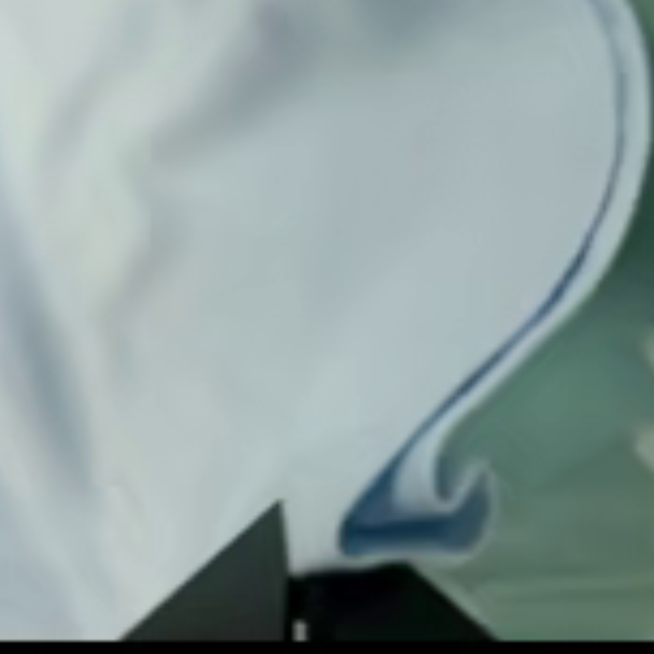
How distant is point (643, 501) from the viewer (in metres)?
0.20

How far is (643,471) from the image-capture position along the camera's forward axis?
0.662 ft

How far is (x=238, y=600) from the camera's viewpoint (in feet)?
0.47

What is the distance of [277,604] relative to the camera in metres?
0.14

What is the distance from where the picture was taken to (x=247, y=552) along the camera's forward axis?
0.16 metres
